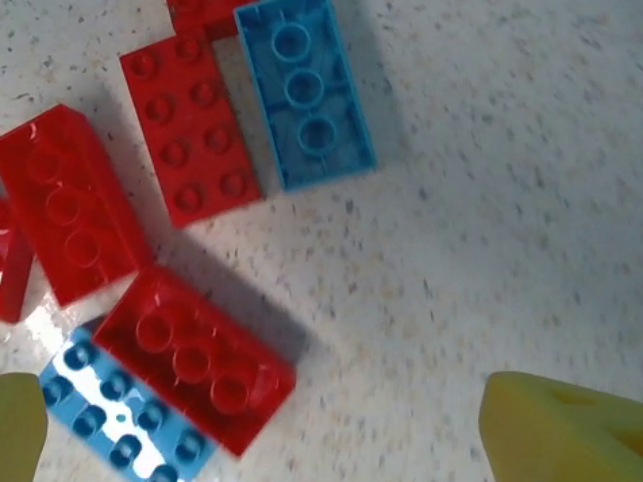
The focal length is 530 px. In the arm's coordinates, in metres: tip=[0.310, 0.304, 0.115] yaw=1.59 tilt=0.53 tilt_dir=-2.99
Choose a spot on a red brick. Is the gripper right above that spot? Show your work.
Red brick: at (197, 359)
Where the gripper would land: (282, 316)
Gap right in the image ≈ -0.028 m
Gap up in the image ≈ -0.011 m
Image right, in the arm's axes = (cos(yaw), sin(yaw)) = (cos(1.59), sin(1.59)) = (-0.019, 1.000)
Image up, in the arm's axes = (-sin(yaw), cos(yaw)) = (-1.000, -0.019)
Move = gap right · image right + gap up · image up = -0.028 · (-0.019, 1.000) + (-0.011) · (-1.000, -0.019) = (0.012, -0.028) m
Target = tip + move = (0.310, 0.304) + (0.012, -0.028) = (0.322, 0.276) m
Length of the move = √(0.012² + (-0.028)²) = 0.030 m
Lined up (within 0.02 m)? 0.030 ≥ 0.02, so no
